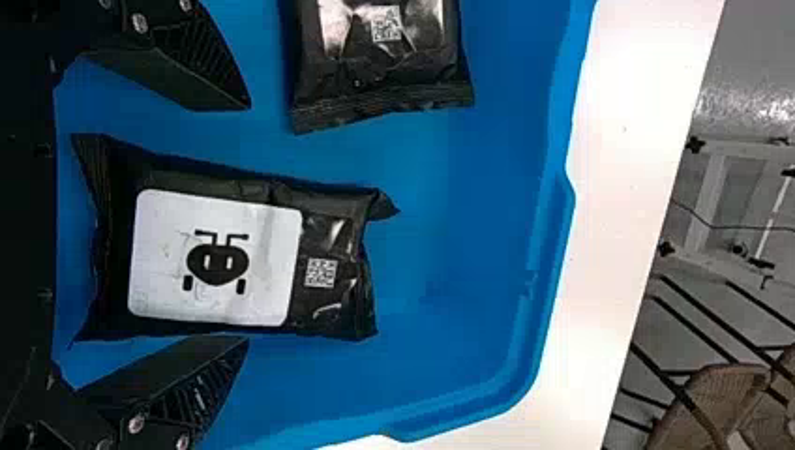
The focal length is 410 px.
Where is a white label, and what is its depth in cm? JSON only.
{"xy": [214, 246], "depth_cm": 17.4}
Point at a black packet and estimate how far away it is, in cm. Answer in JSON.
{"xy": [167, 259], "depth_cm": 16.9}
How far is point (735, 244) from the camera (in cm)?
176.0
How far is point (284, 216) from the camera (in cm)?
18.3
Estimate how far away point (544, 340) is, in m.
0.202
